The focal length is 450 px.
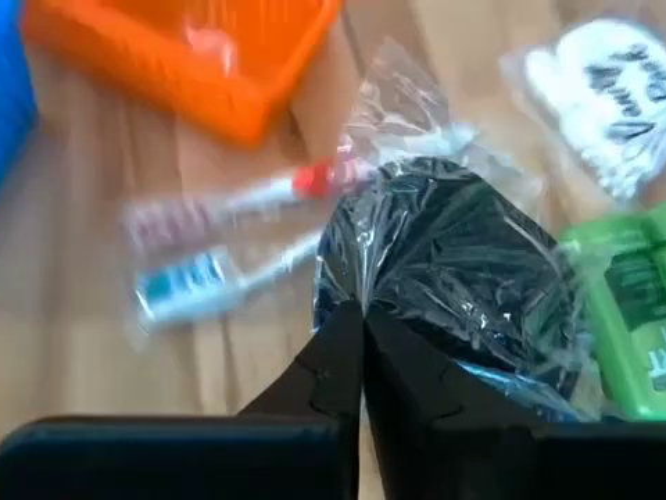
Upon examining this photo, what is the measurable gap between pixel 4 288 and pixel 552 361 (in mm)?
171

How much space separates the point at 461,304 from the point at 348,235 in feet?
0.12

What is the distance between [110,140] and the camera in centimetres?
16.2

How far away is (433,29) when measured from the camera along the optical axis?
0.21 m

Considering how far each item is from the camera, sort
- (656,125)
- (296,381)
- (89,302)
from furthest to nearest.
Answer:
(656,125) > (89,302) > (296,381)

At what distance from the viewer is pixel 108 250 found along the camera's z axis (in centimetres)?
15.0

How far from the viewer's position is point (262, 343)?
0.497ft

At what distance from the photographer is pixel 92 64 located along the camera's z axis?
0.547 ft

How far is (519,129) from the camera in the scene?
0.20 metres

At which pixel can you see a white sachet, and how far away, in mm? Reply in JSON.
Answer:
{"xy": [619, 104], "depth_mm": 193}

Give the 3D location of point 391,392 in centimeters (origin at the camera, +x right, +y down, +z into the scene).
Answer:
(1.0, 2.4, 7.5)

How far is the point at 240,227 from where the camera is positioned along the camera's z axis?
0.514 feet

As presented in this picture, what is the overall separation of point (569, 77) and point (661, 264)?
0.09 m

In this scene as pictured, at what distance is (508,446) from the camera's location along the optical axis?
0.04 meters

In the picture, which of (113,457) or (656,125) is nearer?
(113,457)

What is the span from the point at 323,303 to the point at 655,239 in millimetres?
144

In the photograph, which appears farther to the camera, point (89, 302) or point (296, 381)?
point (89, 302)

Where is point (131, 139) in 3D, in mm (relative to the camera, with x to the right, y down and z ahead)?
(-75, -41, 163)
